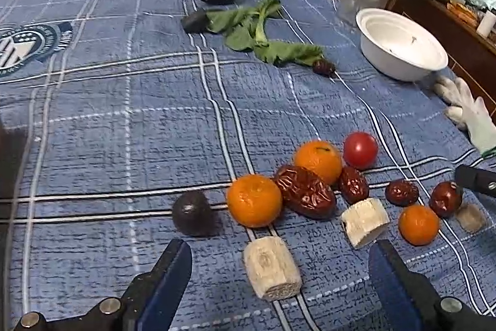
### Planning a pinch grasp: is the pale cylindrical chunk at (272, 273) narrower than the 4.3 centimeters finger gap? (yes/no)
yes

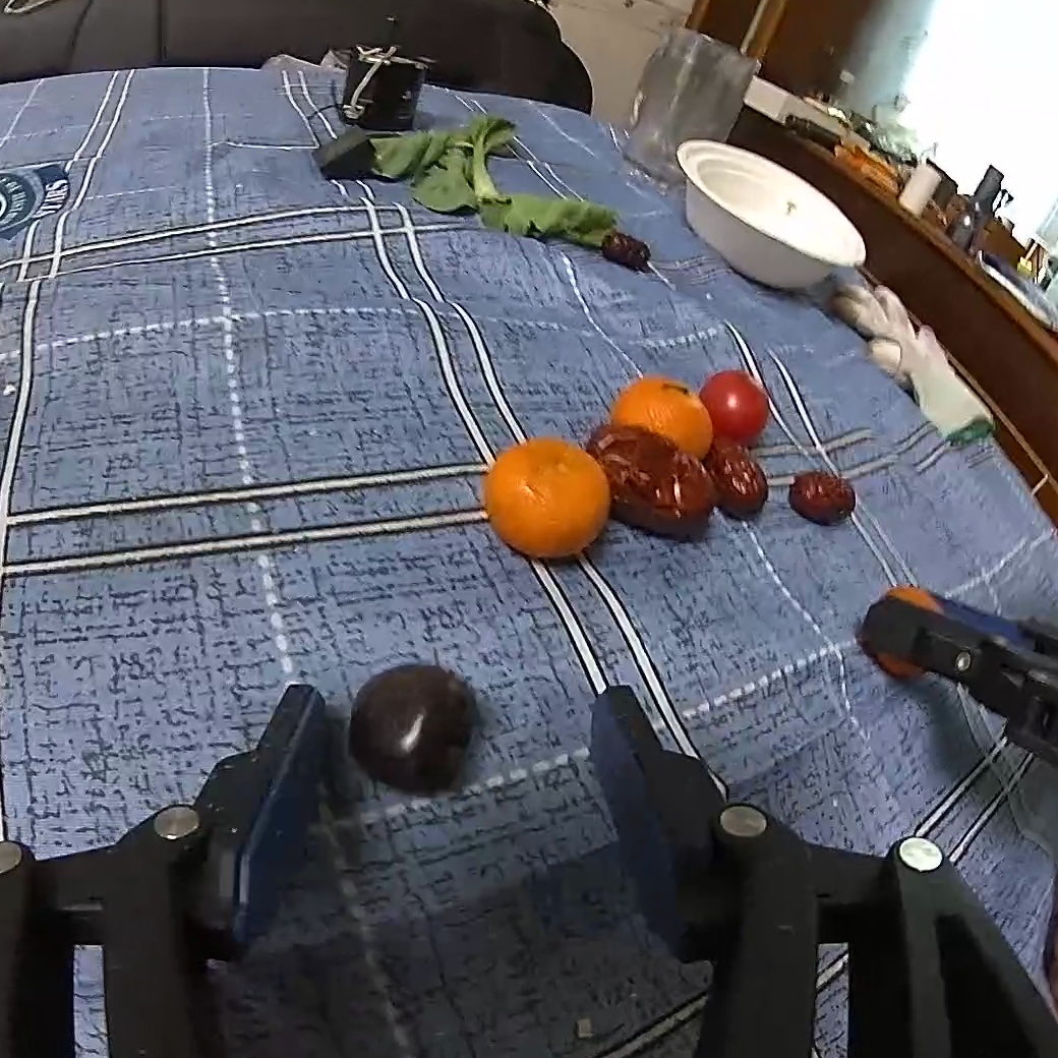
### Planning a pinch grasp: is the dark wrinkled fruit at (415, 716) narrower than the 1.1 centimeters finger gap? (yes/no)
no

